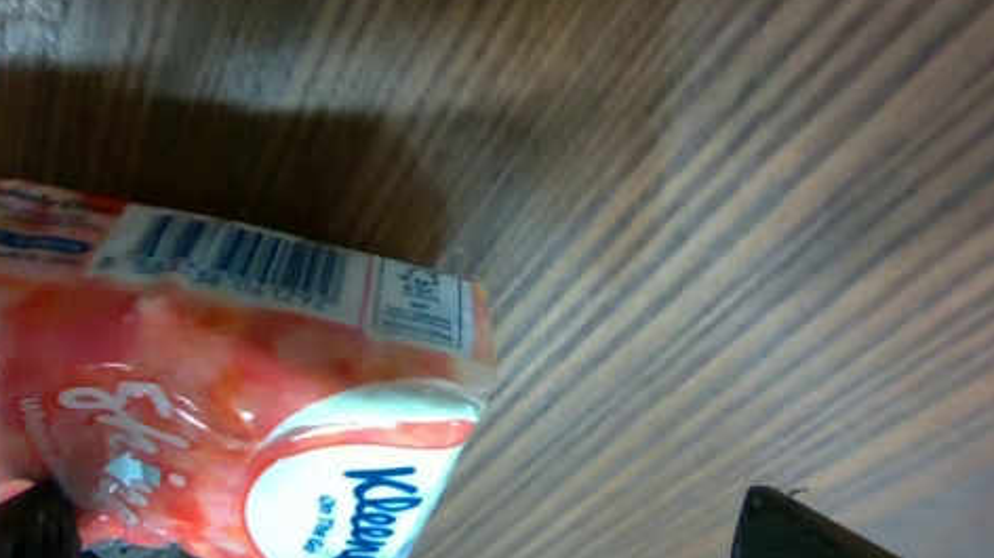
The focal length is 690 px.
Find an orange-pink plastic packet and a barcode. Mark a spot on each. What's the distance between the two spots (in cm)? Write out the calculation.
Orange-pink plastic packet: at (194, 363), depth ≈ 7.7 cm
Barcode: at (289, 268), depth ≈ 8.6 cm
Difference across the image ≈ 1.4 cm
Depth difference = 8.6 − 7.7 = 0.9 cm
Distance = √(difference across the image² + depth difference²) = √(1.4² + 0.9²) = 1.7 cm
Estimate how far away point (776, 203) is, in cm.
10.1
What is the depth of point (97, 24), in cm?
7.9
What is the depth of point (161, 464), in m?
0.085
